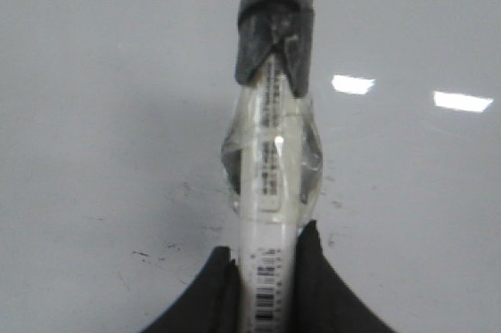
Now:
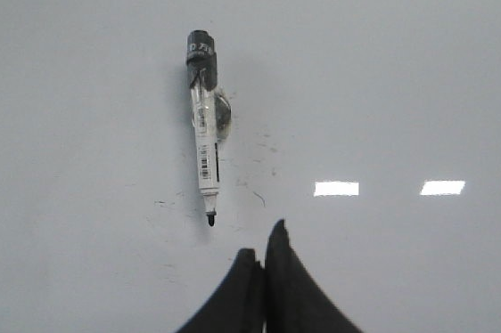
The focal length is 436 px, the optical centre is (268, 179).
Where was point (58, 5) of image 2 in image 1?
out of view
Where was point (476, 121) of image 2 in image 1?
out of view
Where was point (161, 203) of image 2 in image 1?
[158, 261]
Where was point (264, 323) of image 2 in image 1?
on the gripper
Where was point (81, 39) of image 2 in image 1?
out of view
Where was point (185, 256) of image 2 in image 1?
out of view
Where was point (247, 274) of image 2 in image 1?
on the gripper
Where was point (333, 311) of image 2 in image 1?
on the gripper
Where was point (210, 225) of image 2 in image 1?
hidden
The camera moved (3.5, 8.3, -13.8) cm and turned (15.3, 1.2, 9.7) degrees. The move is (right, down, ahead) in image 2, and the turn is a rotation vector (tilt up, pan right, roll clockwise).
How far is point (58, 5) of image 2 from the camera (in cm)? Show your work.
Same point in image 1: out of view, so can't triangulate
Estimated depth ≈ 34.1 cm
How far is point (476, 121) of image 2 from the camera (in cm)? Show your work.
Same point in image 1: out of view, so can't triangulate
Estimated depth ≈ 32.0 cm
